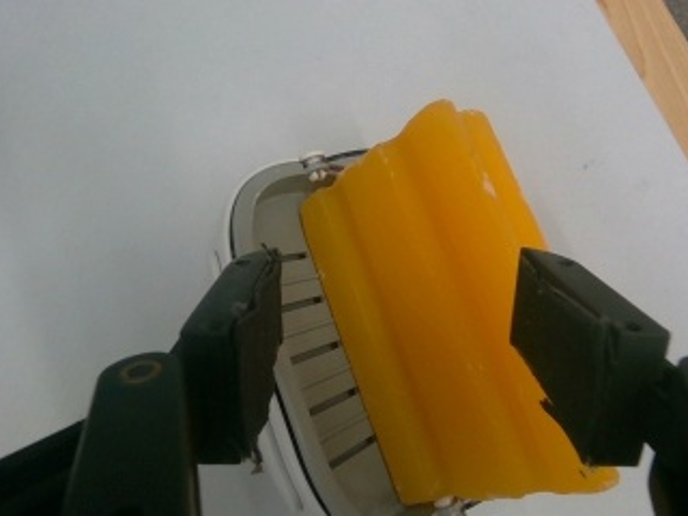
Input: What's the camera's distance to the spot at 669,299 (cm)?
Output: Approximately 21.4 cm.
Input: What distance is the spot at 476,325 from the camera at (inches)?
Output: Looks like 5.5 in.
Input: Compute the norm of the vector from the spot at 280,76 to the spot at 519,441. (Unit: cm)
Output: About 18.7 cm apart.
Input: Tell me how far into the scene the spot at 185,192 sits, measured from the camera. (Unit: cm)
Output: Depth: 20.9 cm.
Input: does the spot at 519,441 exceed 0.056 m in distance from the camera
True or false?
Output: True.
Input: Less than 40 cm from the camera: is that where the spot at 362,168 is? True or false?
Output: True.
